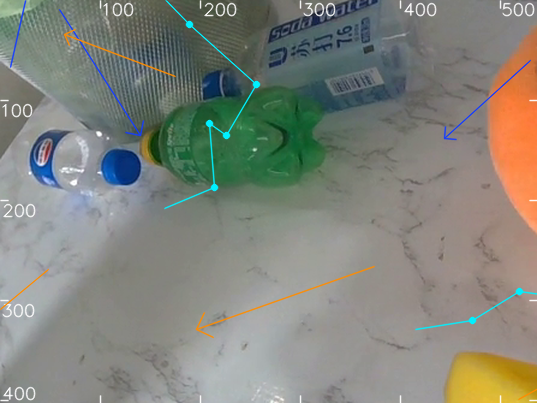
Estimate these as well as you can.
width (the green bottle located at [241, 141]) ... 54mm
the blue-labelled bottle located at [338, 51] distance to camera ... 279mm
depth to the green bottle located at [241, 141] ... 283mm
